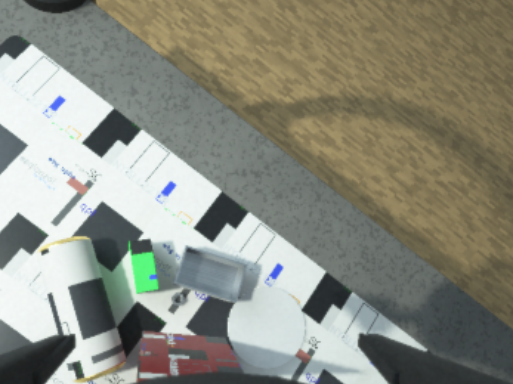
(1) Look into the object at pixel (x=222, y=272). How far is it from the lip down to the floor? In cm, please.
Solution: 3
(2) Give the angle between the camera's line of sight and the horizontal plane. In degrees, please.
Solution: 69
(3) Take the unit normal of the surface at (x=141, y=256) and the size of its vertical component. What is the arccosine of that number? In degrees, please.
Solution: 0
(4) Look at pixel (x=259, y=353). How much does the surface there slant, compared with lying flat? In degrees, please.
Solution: 0
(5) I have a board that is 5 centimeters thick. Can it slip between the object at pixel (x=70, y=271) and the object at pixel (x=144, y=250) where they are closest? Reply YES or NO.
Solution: NO.
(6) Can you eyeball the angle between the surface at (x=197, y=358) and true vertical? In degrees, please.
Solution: 12
